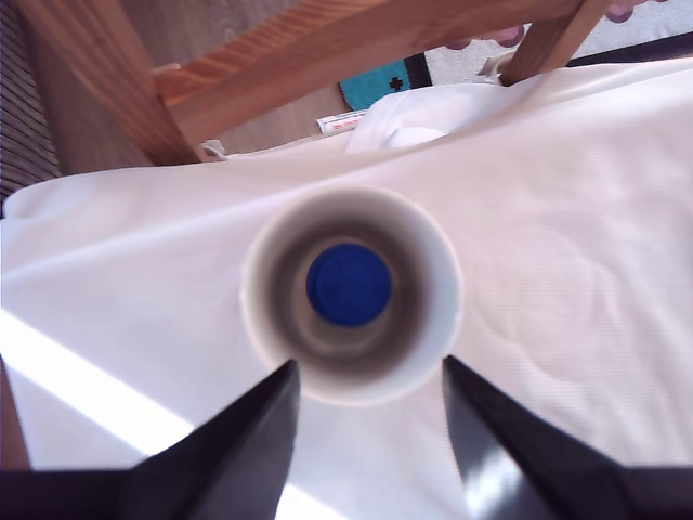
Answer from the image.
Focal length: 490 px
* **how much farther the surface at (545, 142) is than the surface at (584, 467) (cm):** 21
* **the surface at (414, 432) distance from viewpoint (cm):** 27
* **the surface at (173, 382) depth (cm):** 25
